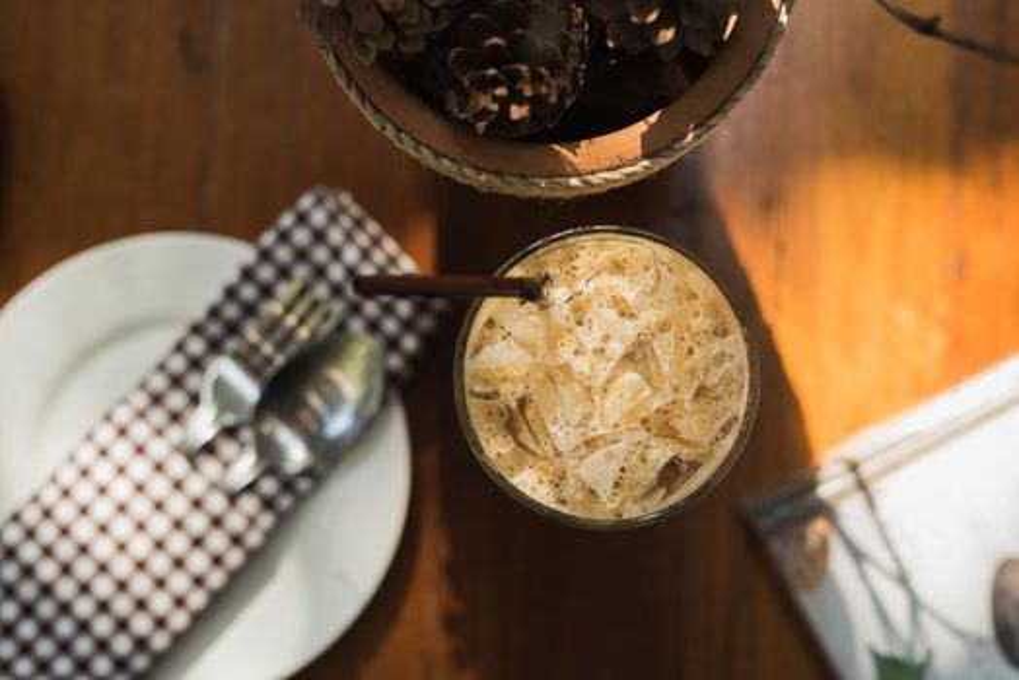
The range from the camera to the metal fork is 0.54 m.
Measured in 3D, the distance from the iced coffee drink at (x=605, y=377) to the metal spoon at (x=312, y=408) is 0.10 m.
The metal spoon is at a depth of 0.54 m.
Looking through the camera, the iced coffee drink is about 0.49 m away.
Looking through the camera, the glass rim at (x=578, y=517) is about 0.48 m away.
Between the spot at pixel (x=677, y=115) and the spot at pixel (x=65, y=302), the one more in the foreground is the spot at pixel (x=677, y=115).
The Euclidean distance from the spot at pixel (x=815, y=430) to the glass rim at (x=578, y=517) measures 0.11 m.
